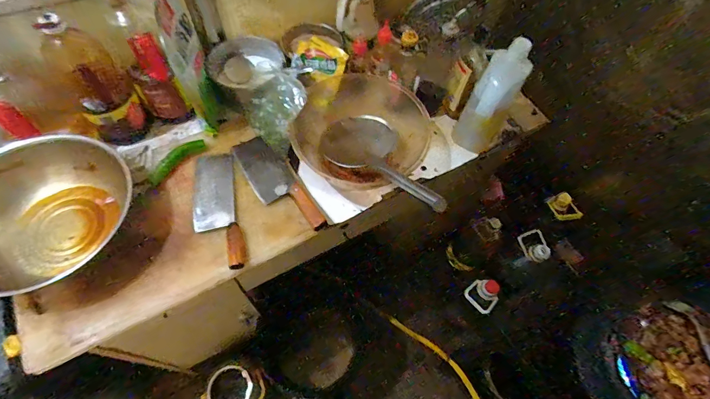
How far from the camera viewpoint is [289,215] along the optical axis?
751 millimetres

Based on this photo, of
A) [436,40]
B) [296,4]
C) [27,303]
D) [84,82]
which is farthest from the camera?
[296,4]

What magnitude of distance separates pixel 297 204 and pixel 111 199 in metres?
0.382

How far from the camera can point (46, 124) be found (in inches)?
29.73

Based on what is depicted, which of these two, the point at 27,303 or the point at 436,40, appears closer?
the point at 27,303

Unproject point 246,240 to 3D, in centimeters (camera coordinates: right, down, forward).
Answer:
(-21.5, 8.2, 72.3)

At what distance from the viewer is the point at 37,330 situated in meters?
0.622

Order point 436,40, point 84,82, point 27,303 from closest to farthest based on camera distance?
point 27,303 < point 84,82 < point 436,40

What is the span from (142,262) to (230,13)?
1.945 ft

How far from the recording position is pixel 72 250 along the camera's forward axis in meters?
0.690

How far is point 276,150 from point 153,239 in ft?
1.013

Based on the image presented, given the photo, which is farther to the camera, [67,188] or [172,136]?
[172,136]

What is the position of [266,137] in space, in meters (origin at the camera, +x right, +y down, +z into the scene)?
(-0.196, -0.137, 0.811)

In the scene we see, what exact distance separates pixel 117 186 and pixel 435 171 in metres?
0.687

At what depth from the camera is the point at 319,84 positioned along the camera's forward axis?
846 millimetres

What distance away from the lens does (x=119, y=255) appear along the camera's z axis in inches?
28.09

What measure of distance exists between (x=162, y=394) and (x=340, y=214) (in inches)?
40.39

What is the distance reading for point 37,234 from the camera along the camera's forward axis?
677 millimetres

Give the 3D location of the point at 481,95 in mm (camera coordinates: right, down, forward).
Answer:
(284, -233, 816)

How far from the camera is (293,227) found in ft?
2.427

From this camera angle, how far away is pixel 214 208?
0.745 m

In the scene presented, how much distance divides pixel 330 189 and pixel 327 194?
13 mm

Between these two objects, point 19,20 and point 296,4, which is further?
point 296,4
